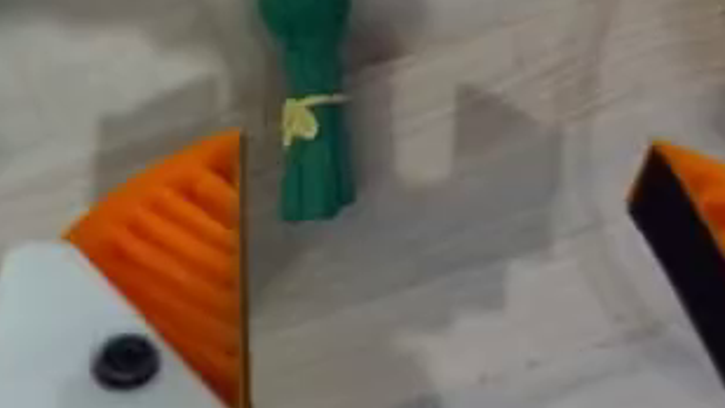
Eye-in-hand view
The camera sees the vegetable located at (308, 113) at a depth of 322 millimeters.
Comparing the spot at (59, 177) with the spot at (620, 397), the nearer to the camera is the spot at (59, 177).
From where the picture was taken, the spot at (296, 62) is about 321 millimeters away.
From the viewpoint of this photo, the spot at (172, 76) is 335 millimeters away.
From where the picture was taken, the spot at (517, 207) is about 365 millimeters away.
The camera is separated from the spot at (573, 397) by 373 millimeters.
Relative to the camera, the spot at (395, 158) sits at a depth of 354 millimeters.
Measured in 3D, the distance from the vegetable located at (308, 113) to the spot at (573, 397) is 163 millimeters.
